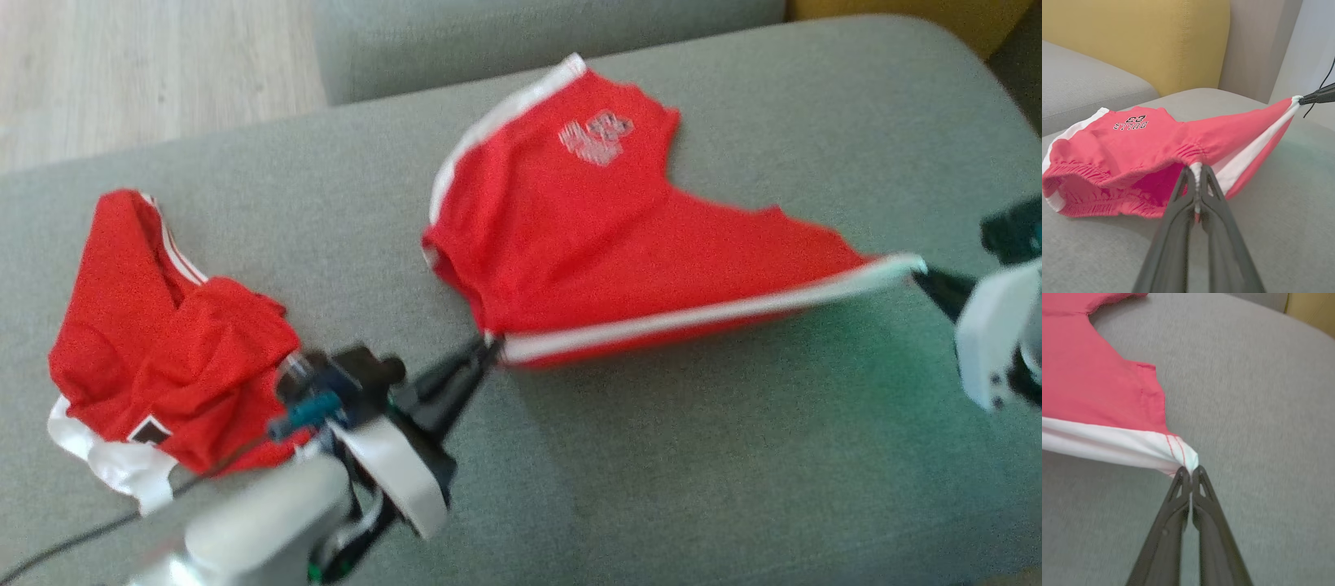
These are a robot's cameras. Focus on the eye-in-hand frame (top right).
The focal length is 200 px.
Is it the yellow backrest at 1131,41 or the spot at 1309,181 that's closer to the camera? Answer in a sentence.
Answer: Between the yellow backrest at 1131,41 and the spot at 1309,181, the one closer to the camera is the spot at 1309,181.
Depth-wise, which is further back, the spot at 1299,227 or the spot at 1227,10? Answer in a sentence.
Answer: For the spot at 1299,227 versus the spot at 1227,10, the deeper object is the spot at 1227,10.
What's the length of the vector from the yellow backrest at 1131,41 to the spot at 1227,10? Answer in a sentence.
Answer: From the yellow backrest at 1131,41 to the spot at 1227,10 it is 37.6 cm.
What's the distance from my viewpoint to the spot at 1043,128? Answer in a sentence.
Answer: The range from the camera to the spot at 1043,128 is 45.0 cm.
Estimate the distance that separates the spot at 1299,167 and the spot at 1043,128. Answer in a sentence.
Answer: Measured point to point, the spot at 1299,167 and the spot at 1043,128 are 54.2 cm apart.
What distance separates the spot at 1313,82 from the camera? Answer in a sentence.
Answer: The distance between the lens and the spot at 1313,82 is 94.2 cm.
